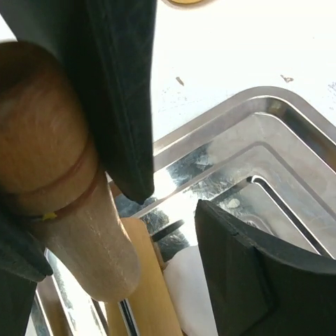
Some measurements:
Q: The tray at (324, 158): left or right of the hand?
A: Right
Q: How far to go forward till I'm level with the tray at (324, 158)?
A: About 2.7 in
